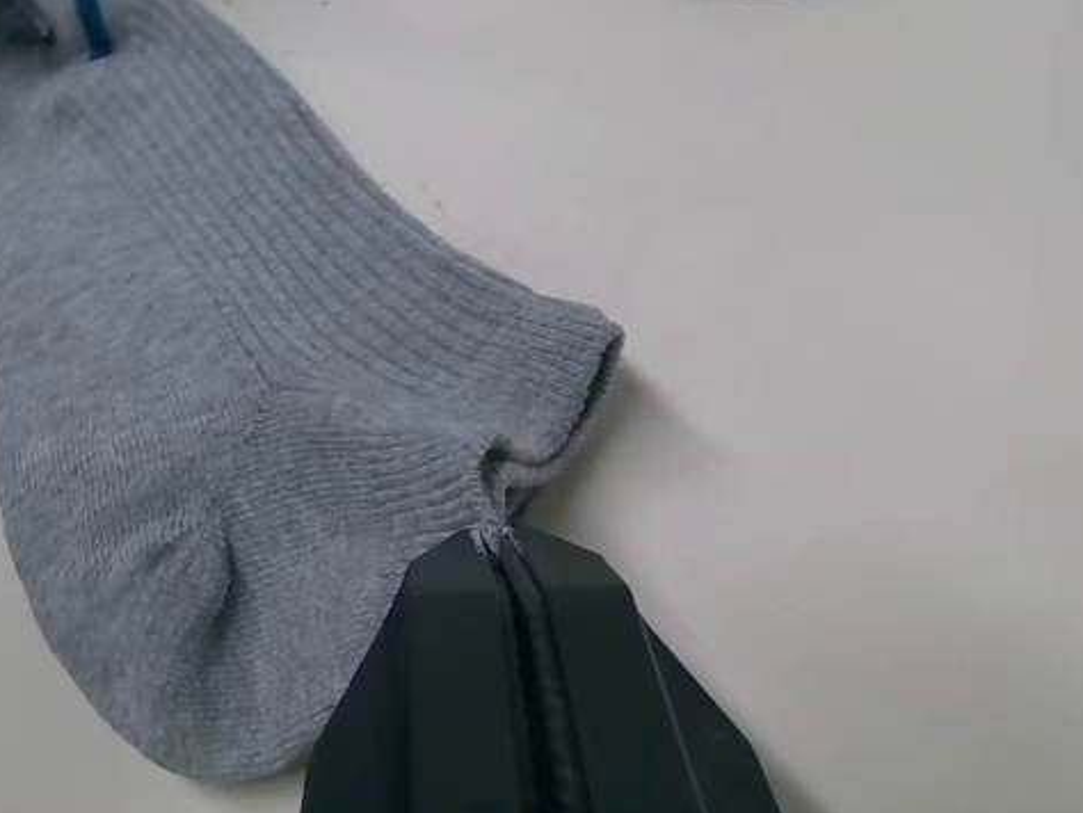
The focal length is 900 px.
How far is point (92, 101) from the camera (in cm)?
19.4
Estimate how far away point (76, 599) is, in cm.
12.9
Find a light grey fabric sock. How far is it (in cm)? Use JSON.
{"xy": [263, 391], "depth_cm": 13.9}
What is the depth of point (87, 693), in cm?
12.6
